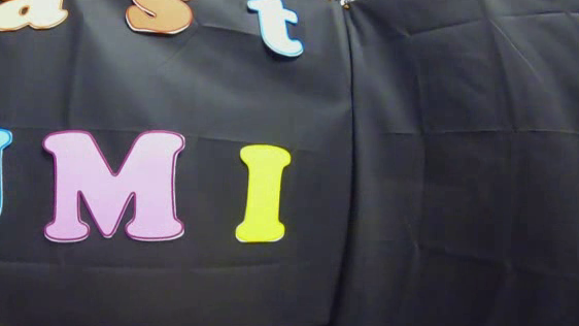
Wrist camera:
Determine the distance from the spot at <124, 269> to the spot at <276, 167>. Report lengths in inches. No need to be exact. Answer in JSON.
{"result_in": 22}
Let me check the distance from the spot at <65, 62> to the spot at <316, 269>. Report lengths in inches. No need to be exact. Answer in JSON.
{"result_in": 41}
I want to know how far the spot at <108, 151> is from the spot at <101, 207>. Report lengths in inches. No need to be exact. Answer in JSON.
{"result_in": 7}
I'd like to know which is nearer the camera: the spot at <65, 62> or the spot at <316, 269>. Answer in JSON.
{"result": "spot at <65, 62>"}
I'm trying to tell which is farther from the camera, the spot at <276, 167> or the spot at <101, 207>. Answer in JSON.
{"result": "spot at <276, 167>"}
